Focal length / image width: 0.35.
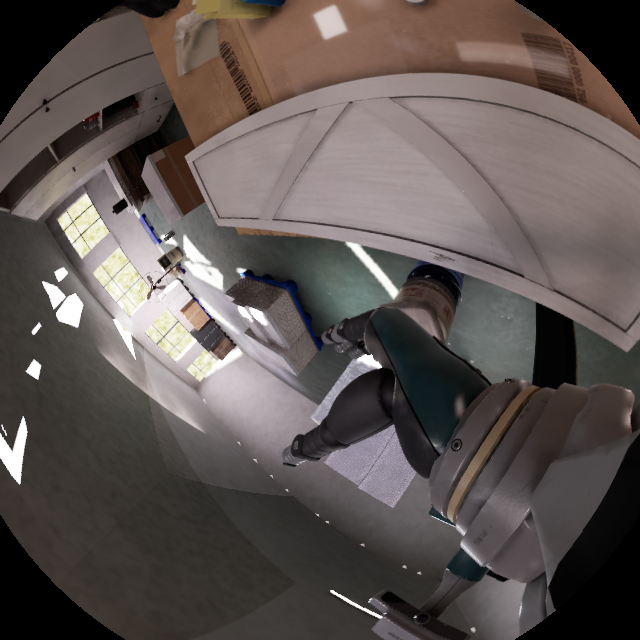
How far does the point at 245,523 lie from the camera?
279.3 cm

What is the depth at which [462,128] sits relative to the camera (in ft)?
0.642

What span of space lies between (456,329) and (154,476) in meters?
4.309

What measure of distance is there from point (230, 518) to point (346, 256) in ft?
14.663

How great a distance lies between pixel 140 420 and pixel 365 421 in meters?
5.292

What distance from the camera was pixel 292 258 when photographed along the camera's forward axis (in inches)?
84.86

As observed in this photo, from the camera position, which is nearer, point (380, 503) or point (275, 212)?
point (275, 212)

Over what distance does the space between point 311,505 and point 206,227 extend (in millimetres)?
8284

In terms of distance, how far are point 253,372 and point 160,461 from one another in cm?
781.6

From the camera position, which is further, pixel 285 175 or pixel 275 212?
pixel 275 212

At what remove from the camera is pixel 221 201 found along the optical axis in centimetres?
73.1

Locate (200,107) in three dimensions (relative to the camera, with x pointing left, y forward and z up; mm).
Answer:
(371, 404, 660)

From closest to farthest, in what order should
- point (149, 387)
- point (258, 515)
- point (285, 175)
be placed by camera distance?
point (285, 175), point (258, 515), point (149, 387)

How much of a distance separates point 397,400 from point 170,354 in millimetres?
13905

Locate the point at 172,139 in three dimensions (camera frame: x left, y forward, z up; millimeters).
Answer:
(1779, 1676, 2177)

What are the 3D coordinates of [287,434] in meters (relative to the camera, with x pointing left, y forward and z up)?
(1.259, 7.915, -4.435)

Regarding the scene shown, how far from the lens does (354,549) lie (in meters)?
3.901

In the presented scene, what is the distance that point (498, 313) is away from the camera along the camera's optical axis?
111.4 centimetres

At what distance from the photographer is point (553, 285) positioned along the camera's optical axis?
0.814 feet

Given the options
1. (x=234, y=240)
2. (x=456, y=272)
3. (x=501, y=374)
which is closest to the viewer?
(x=456, y=272)

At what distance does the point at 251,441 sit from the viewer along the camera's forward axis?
26.360ft

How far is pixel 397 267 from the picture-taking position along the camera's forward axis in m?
1.442
